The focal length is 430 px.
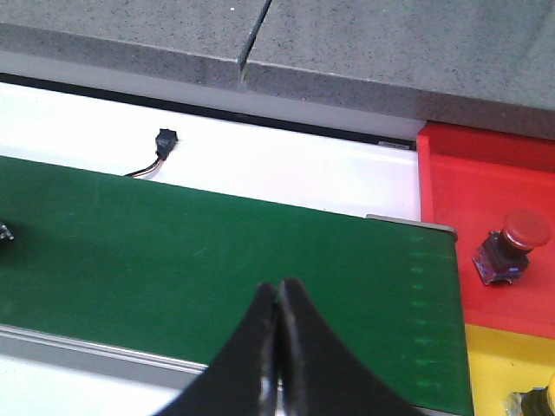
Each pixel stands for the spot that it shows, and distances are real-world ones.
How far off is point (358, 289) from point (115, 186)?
0.741ft

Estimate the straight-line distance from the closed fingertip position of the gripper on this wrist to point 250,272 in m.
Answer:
0.220

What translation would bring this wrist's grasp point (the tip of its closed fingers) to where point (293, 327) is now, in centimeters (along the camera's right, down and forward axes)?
(0.1, -0.6, -3.0)

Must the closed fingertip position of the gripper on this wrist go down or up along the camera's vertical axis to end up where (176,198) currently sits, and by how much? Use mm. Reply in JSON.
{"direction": "up", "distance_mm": 31}

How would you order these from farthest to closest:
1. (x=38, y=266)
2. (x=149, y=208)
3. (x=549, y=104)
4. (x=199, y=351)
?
(x=549, y=104)
(x=149, y=208)
(x=38, y=266)
(x=199, y=351)

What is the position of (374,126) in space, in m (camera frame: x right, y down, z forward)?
(0.122, -0.088, 0.524)

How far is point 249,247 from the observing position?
34.8cm

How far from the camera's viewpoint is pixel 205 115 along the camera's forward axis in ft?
1.819

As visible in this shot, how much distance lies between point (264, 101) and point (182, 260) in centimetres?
25.8

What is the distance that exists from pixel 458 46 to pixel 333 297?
36.4cm

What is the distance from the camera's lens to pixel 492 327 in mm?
356

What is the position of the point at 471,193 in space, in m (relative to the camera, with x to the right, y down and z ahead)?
(0.225, -0.005, 0.492)

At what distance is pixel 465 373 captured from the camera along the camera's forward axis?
296mm

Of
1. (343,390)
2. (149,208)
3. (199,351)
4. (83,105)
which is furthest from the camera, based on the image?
(83,105)

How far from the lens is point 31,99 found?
55.6 cm

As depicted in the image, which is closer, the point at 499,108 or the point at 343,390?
the point at 343,390

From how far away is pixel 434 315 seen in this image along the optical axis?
1.052 ft

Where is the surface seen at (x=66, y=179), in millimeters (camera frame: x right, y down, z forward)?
(-185, -16, 381)

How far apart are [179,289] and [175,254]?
0.102 ft

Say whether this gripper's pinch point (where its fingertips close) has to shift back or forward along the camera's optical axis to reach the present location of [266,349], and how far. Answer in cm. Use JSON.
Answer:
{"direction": "back", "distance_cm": 3.7}

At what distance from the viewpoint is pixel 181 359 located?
0.291 meters

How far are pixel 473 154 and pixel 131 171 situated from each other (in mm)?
404

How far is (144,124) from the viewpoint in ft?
1.764

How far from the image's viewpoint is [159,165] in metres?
0.493

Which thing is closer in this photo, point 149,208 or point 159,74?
point 149,208

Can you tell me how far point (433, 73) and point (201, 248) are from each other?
1.059ft

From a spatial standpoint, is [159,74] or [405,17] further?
[405,17]
